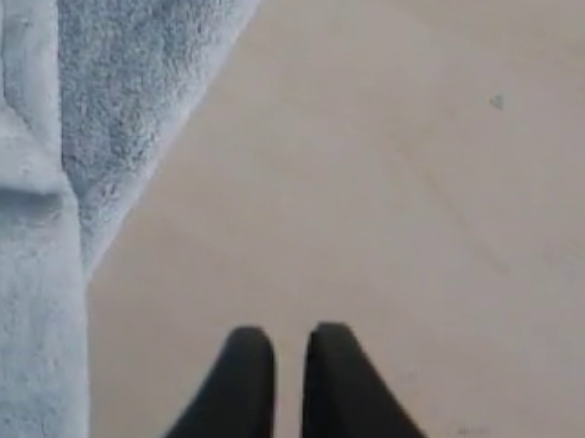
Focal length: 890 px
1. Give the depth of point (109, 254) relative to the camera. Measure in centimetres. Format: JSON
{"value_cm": 30.2}
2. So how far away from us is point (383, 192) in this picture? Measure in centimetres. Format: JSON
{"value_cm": 28.6}
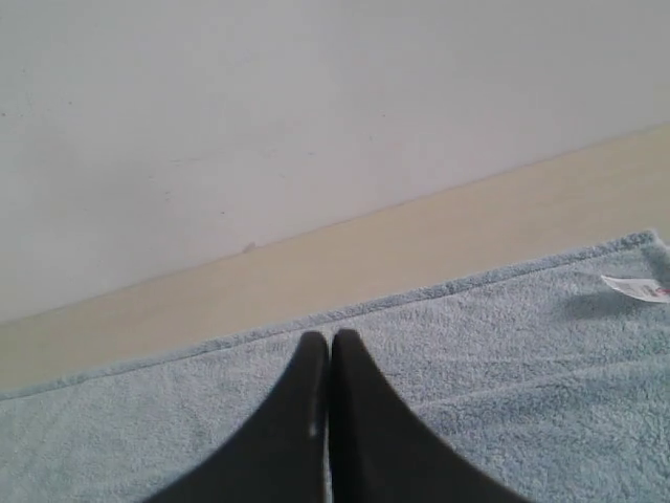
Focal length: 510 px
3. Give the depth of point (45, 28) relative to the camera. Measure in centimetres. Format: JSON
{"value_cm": 57.2}
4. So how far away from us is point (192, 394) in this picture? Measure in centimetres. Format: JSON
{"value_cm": 48.5}
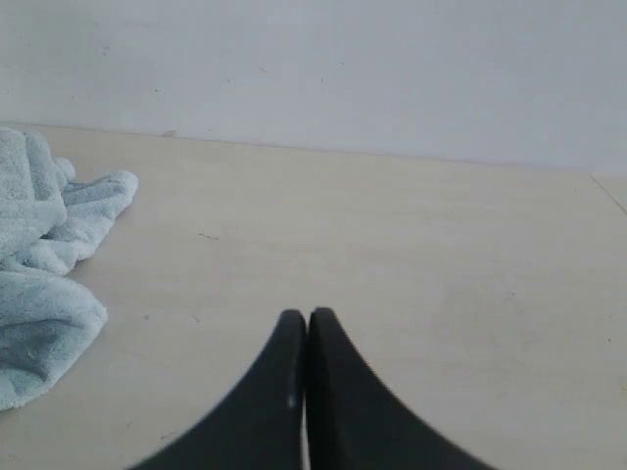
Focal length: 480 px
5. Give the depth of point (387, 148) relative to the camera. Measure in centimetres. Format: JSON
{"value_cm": 66.9}
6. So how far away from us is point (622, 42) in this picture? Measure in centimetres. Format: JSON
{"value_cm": 57.7}
